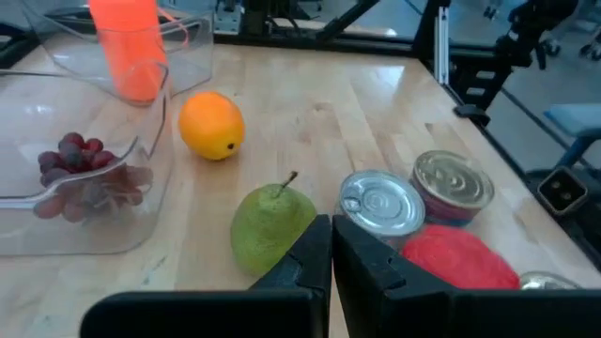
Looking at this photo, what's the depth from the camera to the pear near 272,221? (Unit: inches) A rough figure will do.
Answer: About 9 inches.
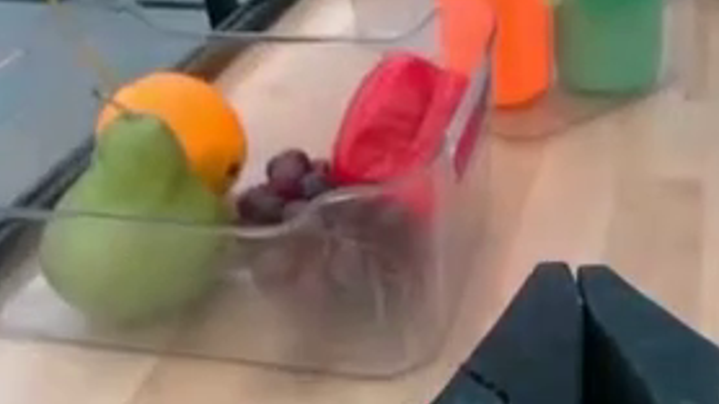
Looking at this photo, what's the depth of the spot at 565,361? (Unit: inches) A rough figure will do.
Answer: About 3 inches.
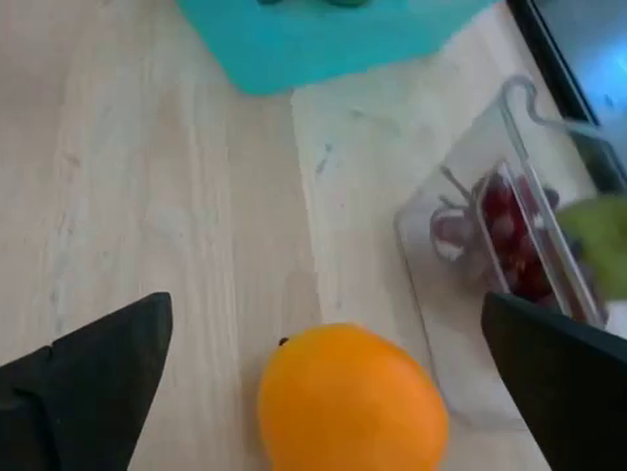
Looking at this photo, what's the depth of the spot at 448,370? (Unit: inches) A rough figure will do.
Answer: About 10 inches.
